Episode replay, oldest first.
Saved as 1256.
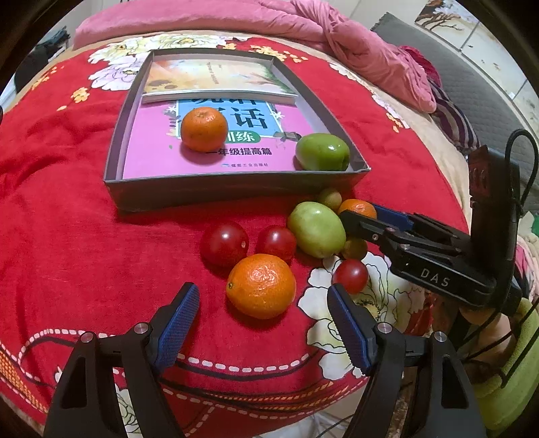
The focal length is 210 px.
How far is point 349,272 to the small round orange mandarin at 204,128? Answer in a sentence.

Point 349,272 and the small round orange mandarin at 204,128 sit about 6.3 inches from each other.

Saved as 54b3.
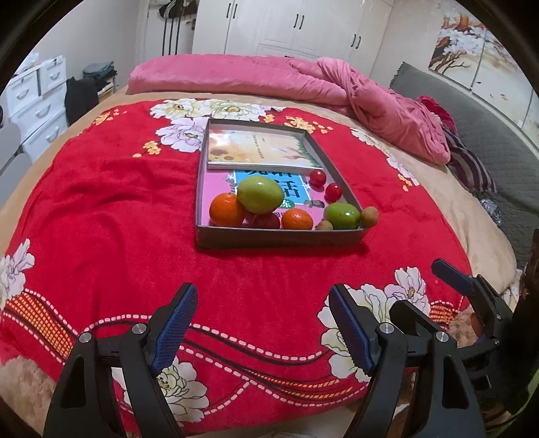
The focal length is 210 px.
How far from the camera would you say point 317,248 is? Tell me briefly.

Looking through the camera, point 317,248 is about 10.2 inches away.

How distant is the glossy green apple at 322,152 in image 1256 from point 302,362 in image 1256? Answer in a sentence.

Point 302,362 in image 1256 and the glossy green apple at 322,152 in image 1256 sit about 6.5 inches from each other.

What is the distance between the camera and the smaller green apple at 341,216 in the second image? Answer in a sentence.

Measured from the camera, the smaller green apple at 341,216 in the second image is 9.8 inches away.

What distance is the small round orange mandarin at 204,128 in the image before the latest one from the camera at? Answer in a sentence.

The distance between the lens and the small round orange mandarin at 204,128 in the image before the latest one is 5.6 inches.

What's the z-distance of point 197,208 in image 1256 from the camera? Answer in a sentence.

From the lens, point 197,208 in image 1256 is about 5.8 inches away.

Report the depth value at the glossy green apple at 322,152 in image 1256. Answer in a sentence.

From where the picture was taken, the glossy green apple at 322,152 in image 1256 is about 6.4 inches away.

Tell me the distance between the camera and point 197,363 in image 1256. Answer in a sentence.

Relative to the camera, point 197,363 in image 1256 sits at a depth of 4.1 inches.

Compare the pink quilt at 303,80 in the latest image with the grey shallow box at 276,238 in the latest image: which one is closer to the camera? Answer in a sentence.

Comparing the pink quilt at 303,80 in the latest image and the grey shallow box at 276,238 in the latest image, the smaller distance from the camera belongs to the grey shallow box.

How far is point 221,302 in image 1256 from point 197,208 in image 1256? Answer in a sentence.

The segment joining point 221,302 in image 1256 and point 197,208 in image 1256 has a length of 2.7 inches.

